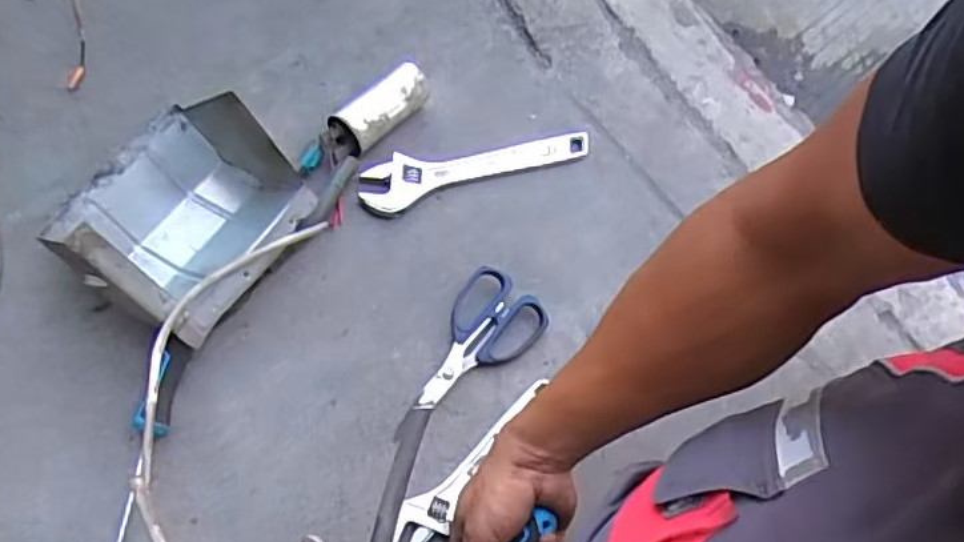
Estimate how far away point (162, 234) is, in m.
0.584
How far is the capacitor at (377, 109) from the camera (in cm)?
73.2
